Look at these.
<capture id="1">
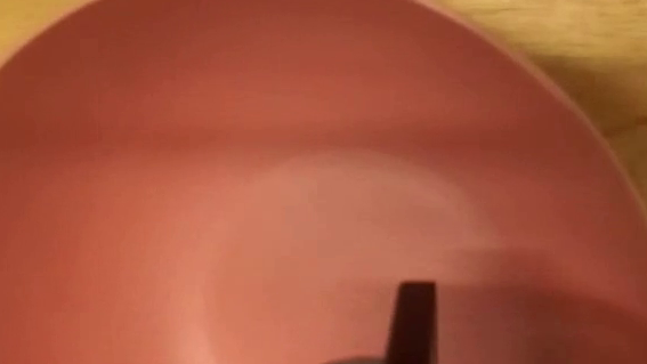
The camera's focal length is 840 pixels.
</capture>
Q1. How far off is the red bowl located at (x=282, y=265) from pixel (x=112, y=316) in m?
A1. 0.049 m

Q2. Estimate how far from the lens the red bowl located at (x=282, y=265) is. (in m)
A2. 0.248 m

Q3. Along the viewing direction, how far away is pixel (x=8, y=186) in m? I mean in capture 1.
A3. 0.219 m

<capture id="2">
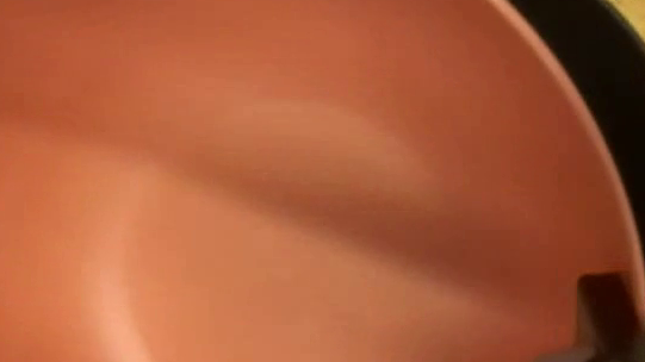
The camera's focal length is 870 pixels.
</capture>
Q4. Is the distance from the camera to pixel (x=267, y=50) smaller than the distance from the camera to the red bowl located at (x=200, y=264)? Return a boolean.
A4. true

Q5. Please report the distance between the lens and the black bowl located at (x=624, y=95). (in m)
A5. 0.249 m

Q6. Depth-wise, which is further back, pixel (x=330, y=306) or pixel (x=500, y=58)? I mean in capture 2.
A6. pixel (x=330, y=306)

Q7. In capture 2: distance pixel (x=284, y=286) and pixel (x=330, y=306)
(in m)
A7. 0.013 m

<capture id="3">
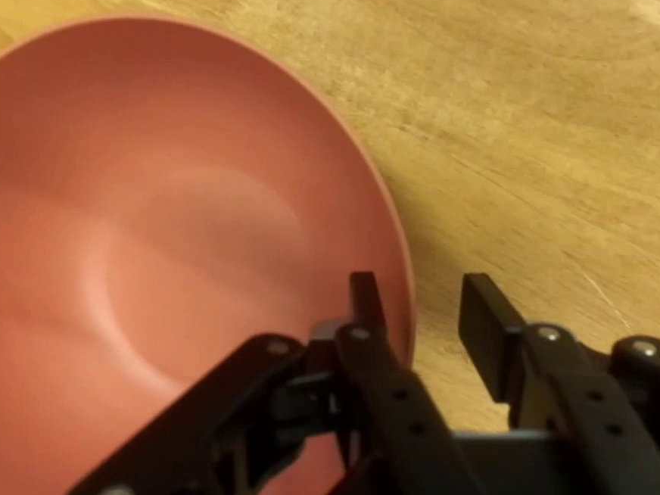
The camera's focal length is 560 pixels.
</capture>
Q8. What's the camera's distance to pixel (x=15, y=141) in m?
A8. 0.191 m

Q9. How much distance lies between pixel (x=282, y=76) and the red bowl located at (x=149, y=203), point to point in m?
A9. 0.097 m

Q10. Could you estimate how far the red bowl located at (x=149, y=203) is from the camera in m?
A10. 0.231 m

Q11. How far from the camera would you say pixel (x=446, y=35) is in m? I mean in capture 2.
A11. 0.177 m

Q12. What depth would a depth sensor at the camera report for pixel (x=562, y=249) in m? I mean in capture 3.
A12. 0.243 m

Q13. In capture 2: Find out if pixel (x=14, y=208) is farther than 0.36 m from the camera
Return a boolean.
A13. false

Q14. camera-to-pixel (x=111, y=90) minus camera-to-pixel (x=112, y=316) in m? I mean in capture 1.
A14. -0.033 m

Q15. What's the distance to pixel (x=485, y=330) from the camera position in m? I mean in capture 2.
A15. 0.212 m

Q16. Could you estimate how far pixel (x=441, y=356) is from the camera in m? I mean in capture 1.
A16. 0.232 m

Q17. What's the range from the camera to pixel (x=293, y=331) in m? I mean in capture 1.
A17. 0.249 m

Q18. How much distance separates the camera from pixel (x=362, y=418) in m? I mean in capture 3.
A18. 0.097 m

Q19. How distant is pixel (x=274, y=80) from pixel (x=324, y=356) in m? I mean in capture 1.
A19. 0.083 m

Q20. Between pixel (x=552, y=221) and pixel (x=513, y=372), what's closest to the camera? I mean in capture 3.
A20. pixel (x=513, y=372)

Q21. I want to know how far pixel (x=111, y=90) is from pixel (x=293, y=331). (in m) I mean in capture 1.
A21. 0.085 m

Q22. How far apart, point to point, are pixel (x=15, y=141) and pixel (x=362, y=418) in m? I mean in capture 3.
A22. 0.163 m

